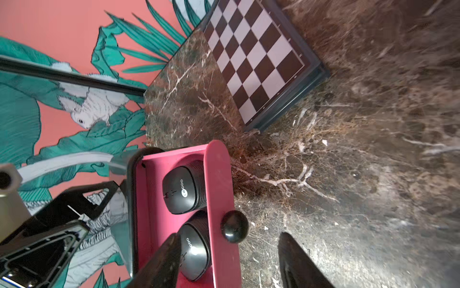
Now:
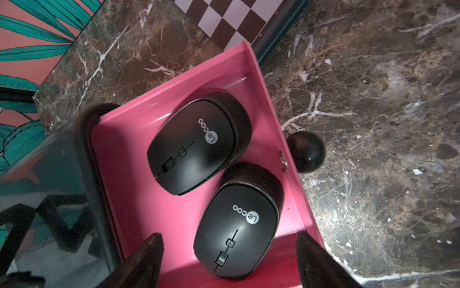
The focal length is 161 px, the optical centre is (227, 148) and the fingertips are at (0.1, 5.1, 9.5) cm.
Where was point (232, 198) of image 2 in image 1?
[187, 233]
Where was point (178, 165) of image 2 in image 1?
[170, 198]
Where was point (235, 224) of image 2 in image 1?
[186, 248]
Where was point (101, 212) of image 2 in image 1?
[131, 209]
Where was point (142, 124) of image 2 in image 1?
[165, 161]
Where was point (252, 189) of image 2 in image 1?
[198, 234]
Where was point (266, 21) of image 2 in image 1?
[269, 98]
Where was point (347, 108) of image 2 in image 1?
[332, 192]
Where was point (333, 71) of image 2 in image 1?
[327, 153]
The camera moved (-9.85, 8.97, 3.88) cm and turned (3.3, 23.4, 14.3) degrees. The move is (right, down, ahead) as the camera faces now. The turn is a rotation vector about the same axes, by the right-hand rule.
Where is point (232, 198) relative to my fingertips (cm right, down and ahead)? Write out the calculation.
Match in image 1: (187, 233)
Lens distortion: small
Corrected for the turn = (187, 233) rotated by (-3.3, -23.4, -14.3) degrees = (133, 281)
Shift in x = 133 − 232 = -99 px
Pixels from centre = 133 − 227 = -94 px
Depth = (focal length × move right − pixels from centre × move ahead) / shift = (161 × (-9.85) − (-94) × 3.88) / (-99) = (-1585.85 − (-364.72)) / (-99) = -1221.13 / (-99) = 12.3 cm
Right of the camera ≈ 0.4 cm
Down from the camera ≈ 3.6 cm
From the fingertips = (right, down, depth) − fingertips = (0.4, 3.6, 12.3) − (0.1, 5.1, 9.5) = (0.3, -1.5, 2.8) cm
Is that point where the fingertips would close? no
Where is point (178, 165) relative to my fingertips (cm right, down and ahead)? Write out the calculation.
Match in image 1: (170, 198)
Lens distortion: small
Corrected for the turn = (170, 198) rotated by (-3.3, -23.4, -14.3) degrees = (98, 249)
Shift in y = 249 − 165 = 84 px
Pixels from centre = 249 − 148 = 101 px
Depth = (focal length × move down − pixels from centre × move ahead) / shift = (161 × 8.97 − 101 × 3.88) / 84 = (1444.17 − 391.88) / 84 = 1052.29 / 84 = 12.5 cm
Right of the camera = (x − centre x) × depth / focal length = (178 − 227) × 12.5 / 161 = -3.8 cm
Down from the camera = (y − centre y) × depth / focal length = (165 − 148) × 12.5 / 161 = 1.3 cm
From the fingertips = (right, down, depth) − fingertips = (-3.8, 1.3, 12.5) − (0.1, 5.1, 9.5) = (-3.9, -3.8, 3.0) cm
Is that point where the fingertips would close? no
